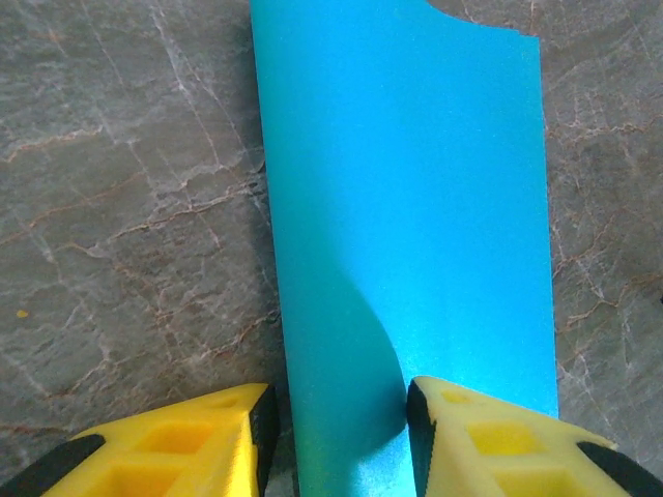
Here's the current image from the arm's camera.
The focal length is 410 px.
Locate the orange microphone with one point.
no orange microphone visible
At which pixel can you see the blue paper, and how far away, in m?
<405, 207>, 0.10 meters
